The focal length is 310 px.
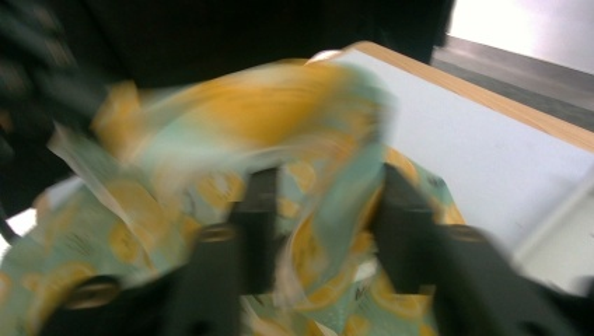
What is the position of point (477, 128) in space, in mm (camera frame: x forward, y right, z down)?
(356, 212, -46)

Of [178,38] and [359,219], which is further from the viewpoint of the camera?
[178,38]

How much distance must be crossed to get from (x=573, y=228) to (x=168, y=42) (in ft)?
3.811

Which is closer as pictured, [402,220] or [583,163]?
[402,220]

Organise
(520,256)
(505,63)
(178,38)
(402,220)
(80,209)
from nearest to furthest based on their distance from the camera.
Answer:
(402,220) → (80,209) → (520,256) → (178,38) → (505,63)

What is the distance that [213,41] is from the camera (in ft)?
3.736

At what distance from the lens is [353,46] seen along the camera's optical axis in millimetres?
539

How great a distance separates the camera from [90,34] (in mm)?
934

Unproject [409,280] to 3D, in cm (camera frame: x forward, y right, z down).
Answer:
(7.4, 2.7, 2.7)

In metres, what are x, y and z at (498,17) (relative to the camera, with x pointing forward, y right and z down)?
(1.438, 0.960, -0.715)

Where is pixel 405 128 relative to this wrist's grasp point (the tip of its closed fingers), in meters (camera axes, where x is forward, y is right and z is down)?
(0.261, 0.125, -0.055)

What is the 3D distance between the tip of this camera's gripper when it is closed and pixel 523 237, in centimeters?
24.4

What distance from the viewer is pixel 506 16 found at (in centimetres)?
140.9

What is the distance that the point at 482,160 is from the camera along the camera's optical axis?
323mm

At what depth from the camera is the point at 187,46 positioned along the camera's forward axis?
110.0 centimetres

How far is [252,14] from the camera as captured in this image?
3.799 feet

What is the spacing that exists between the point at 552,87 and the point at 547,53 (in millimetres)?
154

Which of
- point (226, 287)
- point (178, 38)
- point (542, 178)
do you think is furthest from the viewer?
point (178, 38)

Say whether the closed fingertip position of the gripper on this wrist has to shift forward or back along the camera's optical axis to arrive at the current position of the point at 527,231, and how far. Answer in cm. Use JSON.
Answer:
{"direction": "forward", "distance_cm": 15.1}

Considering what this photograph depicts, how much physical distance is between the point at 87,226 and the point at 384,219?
0.635ft

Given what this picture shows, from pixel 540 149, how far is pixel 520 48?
57.75 inches

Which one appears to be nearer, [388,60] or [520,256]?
[520,256]

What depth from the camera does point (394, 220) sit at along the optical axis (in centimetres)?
7.7

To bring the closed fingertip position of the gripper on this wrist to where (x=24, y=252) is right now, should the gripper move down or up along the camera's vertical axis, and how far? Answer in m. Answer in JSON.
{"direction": "down", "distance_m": 0.043}

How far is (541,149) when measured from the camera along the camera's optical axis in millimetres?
323

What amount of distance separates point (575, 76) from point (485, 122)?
1.396 m

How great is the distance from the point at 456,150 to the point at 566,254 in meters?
0.135
